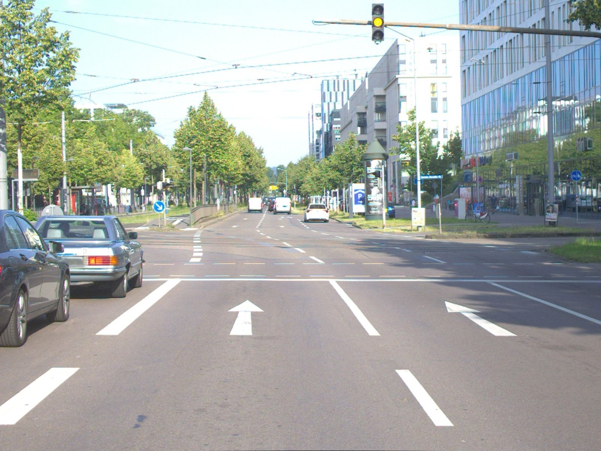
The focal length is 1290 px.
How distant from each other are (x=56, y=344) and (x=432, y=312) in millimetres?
6088

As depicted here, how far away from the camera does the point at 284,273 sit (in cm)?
2690

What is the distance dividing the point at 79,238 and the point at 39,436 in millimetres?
12901

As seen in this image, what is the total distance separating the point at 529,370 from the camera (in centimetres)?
1169

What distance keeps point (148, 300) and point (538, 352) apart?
779cm

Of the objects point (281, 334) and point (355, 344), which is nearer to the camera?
point (355, 344)

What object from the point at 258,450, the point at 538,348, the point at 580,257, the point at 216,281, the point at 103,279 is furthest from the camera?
the point at 580,257

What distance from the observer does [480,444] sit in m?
8.21

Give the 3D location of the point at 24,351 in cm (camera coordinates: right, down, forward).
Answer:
(-281, 128, 1316)

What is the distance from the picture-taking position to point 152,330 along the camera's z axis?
15145 millimetres

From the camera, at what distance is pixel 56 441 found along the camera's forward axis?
8270 mm

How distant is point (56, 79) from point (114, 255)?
41.8 feet

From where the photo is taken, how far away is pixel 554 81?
213 ft

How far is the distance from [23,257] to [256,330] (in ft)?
10.1

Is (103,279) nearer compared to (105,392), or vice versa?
(105,392)

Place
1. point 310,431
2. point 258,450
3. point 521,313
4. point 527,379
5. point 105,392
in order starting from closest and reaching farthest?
point 258,450 < point 310,431 < point 105,392 < point 527,379 < point 521,313

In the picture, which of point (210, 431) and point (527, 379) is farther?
point (527, 379)

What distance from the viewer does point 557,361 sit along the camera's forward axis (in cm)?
1236

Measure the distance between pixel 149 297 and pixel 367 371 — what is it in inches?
363

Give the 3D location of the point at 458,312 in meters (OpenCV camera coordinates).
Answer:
(2.18, 1.20, 17.76)

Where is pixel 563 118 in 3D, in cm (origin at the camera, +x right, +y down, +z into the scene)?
(1329, -537, 6488)

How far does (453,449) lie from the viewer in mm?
8138

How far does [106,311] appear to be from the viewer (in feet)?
58.7
